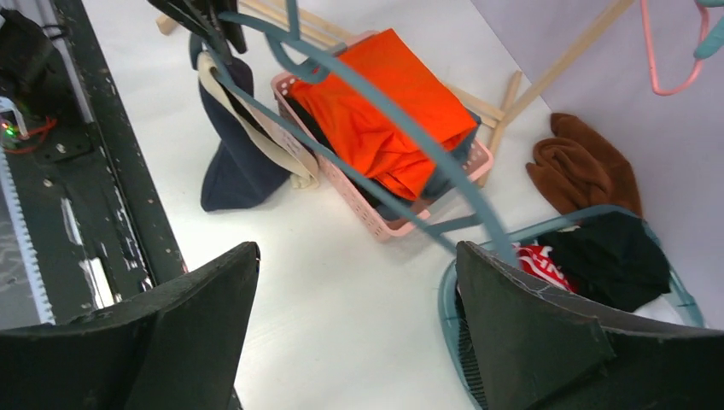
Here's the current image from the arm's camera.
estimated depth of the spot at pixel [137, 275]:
48.9 cm.
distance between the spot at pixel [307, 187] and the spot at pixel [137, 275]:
26.2 cm.
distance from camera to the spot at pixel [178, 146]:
56.2 cm.
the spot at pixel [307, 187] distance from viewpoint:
57.3 cm.
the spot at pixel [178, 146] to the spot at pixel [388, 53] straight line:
35.4 cm.
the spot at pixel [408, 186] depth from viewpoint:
53.0 cm.
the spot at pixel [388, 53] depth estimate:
56.7 cm.
